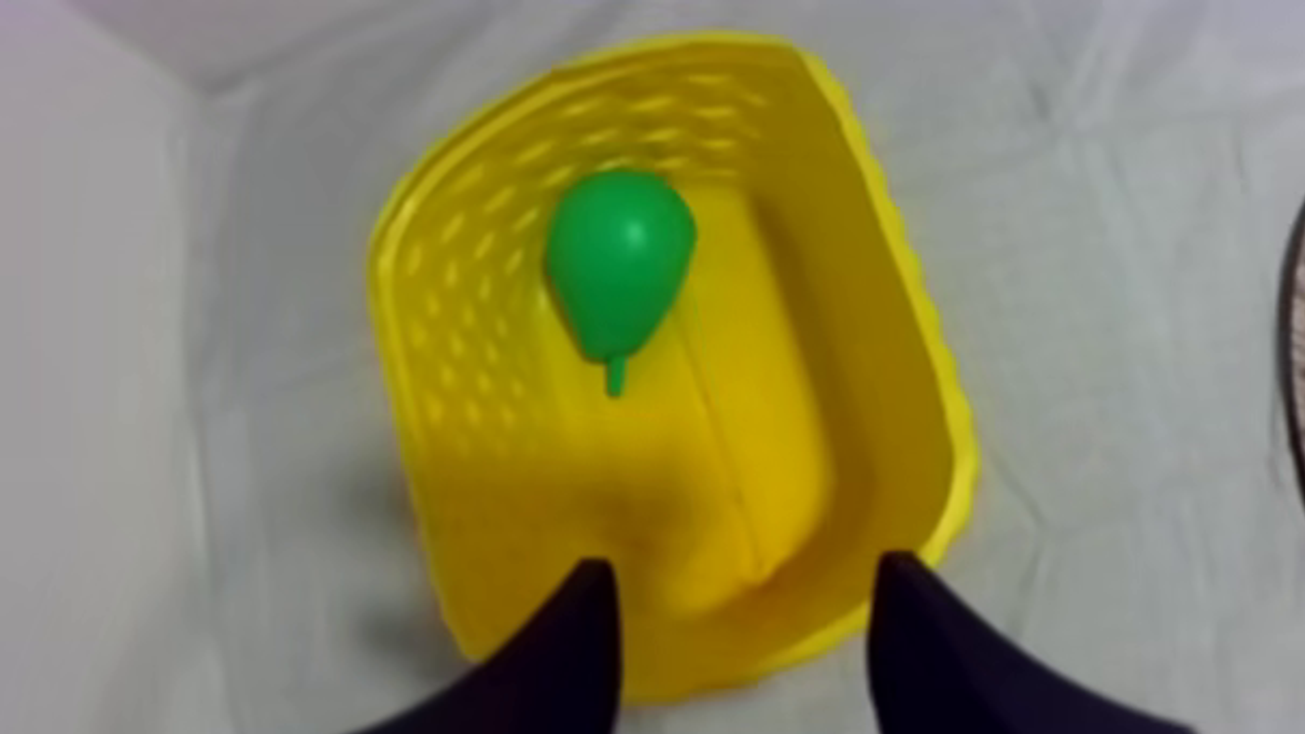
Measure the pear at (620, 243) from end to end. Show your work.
Actual span: about 8.0 cm
Edges: (571, 330), (659, 177)
Span in the image = sqrt((659 - 571)^2 + (330 - 177)^2) = 177 px
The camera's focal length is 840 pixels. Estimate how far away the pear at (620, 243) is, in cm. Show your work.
Depth = focal length * actual span / span in the image = 840 * 8.0 / 177 = 38.0 cm
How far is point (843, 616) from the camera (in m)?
0.271
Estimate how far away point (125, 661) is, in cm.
35.3
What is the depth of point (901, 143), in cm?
39.5
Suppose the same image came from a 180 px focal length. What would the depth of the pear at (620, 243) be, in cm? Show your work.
Depth = focal length * actual span / span in the image = 180 * 8.0 / 177 = 8.1 cm
